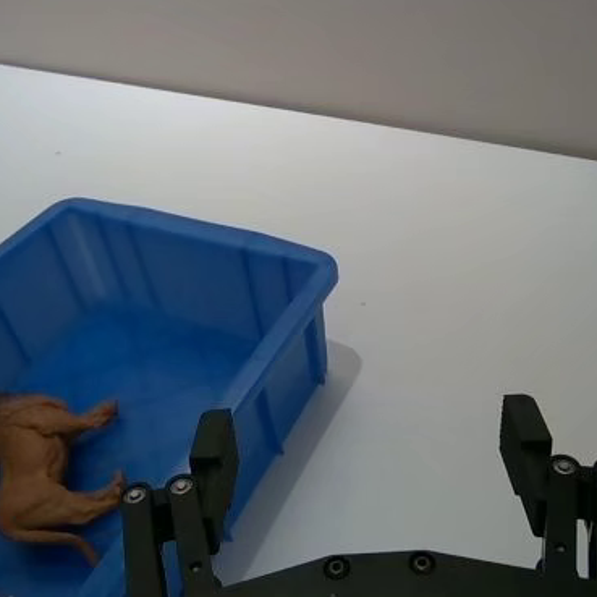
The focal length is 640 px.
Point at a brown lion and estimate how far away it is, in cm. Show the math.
Pixel: (23, 434)
Opposite edges: (27, 540), (43, 397)
Span in pixels = sqrt((43 - 27)**2 + (540 - 397)**2) = 144 px
Real span ~ 6.5 cm
Depth = focal length * real span / span in pixels = 640 * 6.5 / 144 = 28.9 cm
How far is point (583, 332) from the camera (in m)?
0.358
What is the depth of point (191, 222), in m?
0.346
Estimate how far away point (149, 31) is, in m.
0.616
